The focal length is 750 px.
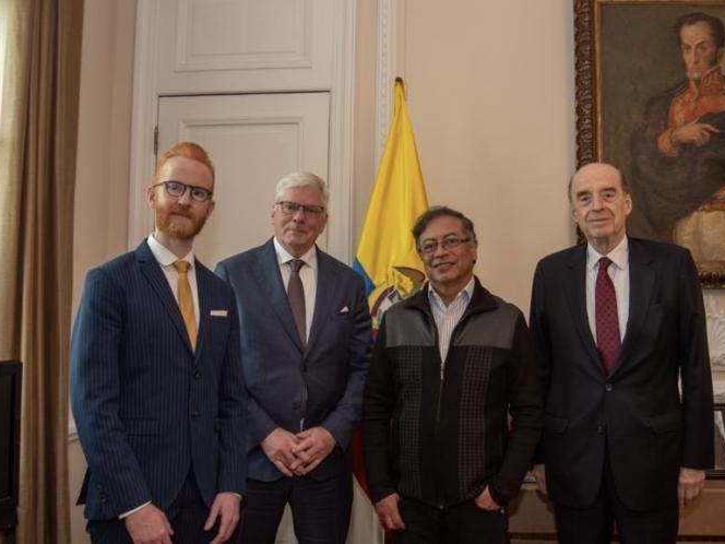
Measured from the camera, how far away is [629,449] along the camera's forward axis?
211 centimetres

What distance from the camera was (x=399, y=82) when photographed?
345 cm

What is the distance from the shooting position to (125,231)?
361cm

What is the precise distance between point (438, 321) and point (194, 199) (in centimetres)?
82

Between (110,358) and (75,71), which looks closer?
(110,358)

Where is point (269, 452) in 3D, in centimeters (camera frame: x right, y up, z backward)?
(-28, -54, -223)

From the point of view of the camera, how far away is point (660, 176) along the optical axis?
10.8ft

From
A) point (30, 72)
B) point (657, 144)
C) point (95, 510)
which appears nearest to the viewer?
point (95, 510)

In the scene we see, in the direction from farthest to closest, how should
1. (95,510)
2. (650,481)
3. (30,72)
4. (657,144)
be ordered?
(657,144) > (30,72) > (650,481) > (95,510)

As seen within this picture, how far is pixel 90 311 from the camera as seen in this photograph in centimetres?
178

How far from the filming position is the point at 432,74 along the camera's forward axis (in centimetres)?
354

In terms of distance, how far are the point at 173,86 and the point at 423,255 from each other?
196 centimetres

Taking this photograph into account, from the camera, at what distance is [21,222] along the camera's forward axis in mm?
2603

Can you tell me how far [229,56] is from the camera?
12.0ft

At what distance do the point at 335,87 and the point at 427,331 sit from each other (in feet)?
5.69

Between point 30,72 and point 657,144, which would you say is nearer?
point 30,72

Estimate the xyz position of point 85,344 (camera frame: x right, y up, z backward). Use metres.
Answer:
(-0.64, -0.17, -1.76)

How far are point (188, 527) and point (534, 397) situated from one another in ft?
3.36

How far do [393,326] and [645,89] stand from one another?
1.86 m

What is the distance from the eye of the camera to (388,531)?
7.42 feet

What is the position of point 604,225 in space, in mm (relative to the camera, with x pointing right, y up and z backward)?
(733, 141, -2249)

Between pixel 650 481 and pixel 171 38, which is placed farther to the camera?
pixel 171 38

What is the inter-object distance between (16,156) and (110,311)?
1107 millimetres
